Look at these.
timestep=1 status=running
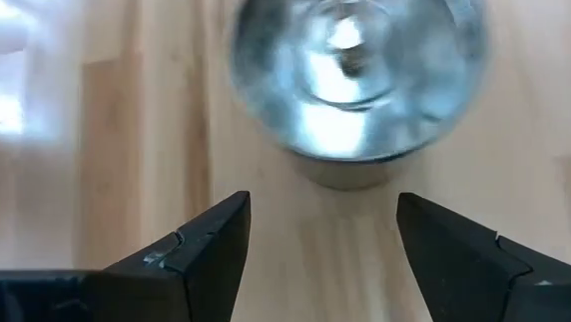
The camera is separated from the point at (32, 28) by 0.245 meters.
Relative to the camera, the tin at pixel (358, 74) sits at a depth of 0.097 meters.
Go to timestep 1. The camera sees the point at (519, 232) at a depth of 0.157 meters.
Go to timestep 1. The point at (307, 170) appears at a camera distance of 0.184 meters.
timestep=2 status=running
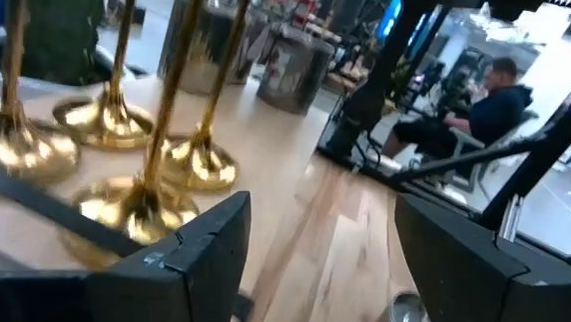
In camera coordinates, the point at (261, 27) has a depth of 0.392 meters.
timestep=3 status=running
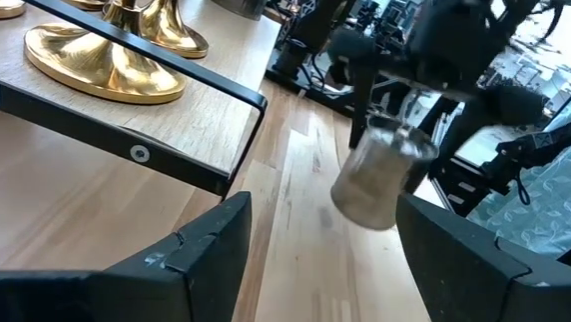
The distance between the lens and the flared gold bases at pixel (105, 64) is 0.141 meters.
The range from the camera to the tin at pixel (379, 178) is 0.288 meters.
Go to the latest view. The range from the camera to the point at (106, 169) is 0.316 meters.
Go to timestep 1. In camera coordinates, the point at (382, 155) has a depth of 0.088 meters.
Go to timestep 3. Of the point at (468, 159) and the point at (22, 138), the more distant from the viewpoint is the point at (468, 159).
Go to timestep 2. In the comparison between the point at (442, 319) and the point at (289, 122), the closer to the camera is the point at (442, 319).
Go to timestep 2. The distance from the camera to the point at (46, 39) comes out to 0.287 meters.
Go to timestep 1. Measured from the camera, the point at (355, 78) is 0.097 meters away.
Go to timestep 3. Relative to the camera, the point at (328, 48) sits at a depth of 0.296 meters.
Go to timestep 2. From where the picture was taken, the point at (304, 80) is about 0.408 meters away.
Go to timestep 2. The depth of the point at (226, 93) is 0.430 meters.
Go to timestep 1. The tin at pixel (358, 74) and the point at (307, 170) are 0.093 meters apart.
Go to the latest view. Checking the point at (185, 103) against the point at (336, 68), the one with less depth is the point at (185, 103).
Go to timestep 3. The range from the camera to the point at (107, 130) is 0.125 meters.
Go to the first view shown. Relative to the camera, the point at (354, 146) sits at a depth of 0.091 meters.
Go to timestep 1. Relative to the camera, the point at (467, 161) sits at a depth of 0.168 meters.
